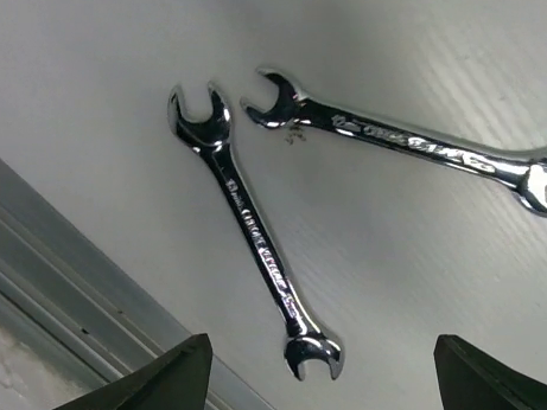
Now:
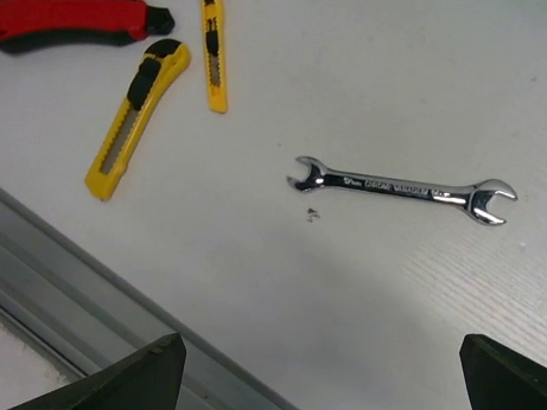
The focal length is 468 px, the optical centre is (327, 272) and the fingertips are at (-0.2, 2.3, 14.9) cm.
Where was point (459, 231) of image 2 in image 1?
[505, 216]
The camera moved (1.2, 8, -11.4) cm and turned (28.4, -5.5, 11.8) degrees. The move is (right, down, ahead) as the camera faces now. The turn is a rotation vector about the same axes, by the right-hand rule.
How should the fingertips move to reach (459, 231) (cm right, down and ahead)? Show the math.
Match in image 1: (505, 216)
Lens distortion: small
Corrected for the turn = (505, 216) rotated by (-28.4, 5.5, -11.8) degrees = (578, 413)
Disparity in y = 413 - 231 = 182 px
Pixels from centre = 413 - 272 = 141 px
Depth = (focal length * move down - pixels from centre * move ahead) / disparity = (468 * 8 - 141 * (-11.4)) / 182 = (3744 - (-1607.4)) / 182 = 5351.4 / 182 = 29.4 cm
Right of the camera = (x - centre x) * depth / focal length = (459 - 327) * 29.4 / 468 = 8.3 cm
Down from the camera = (y - centre y) * depth / focal length = (231 - 272) * 29.4 / 468 = -2.6 cm
From the fingertips = (right, down, depth) - fingertips = (8.3, -2.6, 29.4) - (-0.2, 2.3, 14.9) = (8.5, -4.9, 14.5) cm
Between the fingers? no
